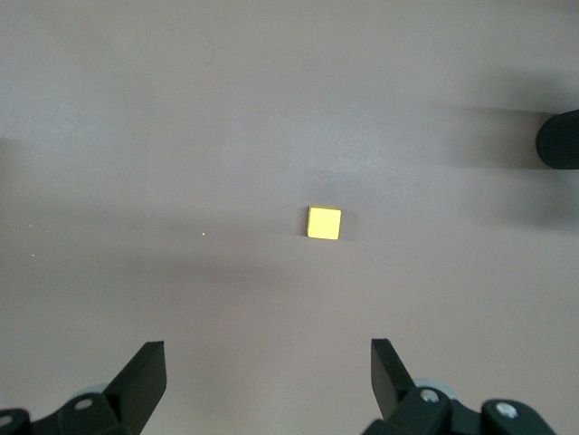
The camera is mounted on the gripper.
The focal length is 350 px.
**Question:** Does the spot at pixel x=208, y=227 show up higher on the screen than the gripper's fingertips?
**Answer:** yes

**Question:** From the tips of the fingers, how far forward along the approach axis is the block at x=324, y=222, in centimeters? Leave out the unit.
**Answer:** 41.5

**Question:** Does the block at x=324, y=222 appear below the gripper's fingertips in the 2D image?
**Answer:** no

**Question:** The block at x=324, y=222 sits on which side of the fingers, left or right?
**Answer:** right

